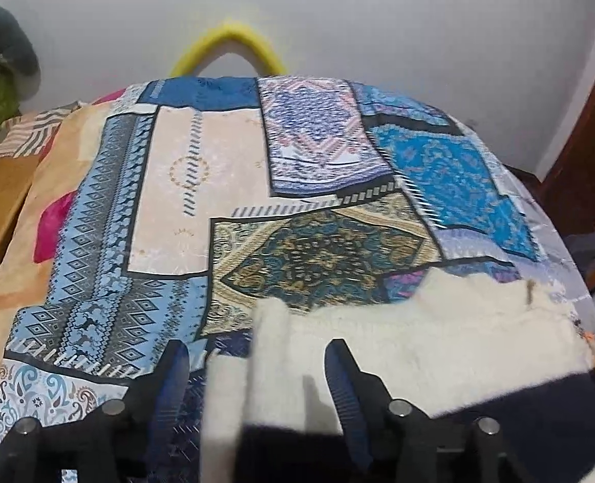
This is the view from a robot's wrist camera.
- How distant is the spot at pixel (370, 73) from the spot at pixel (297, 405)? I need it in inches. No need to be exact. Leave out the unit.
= 56
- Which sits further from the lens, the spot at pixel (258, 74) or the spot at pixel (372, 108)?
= spot at pixel (258, 74)
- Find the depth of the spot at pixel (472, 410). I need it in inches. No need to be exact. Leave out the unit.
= 6
